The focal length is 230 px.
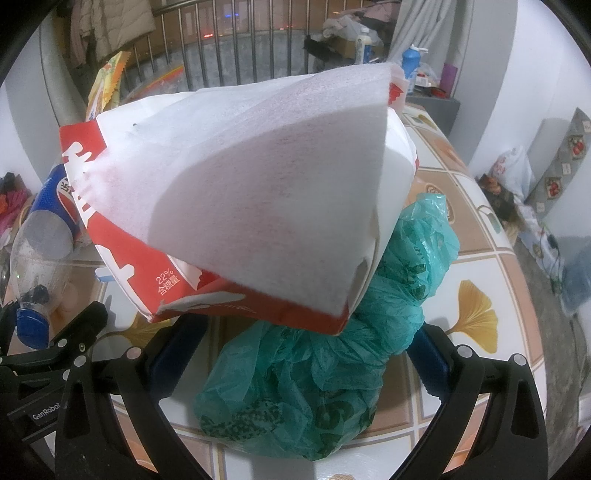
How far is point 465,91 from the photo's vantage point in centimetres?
71.8

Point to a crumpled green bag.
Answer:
(314, 377)

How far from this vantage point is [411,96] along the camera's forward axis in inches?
25.14

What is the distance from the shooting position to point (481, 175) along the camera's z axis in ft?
3.164

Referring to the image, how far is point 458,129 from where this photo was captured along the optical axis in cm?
87.2

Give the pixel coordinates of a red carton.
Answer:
(138, 271)

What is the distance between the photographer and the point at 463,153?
3.005 ft
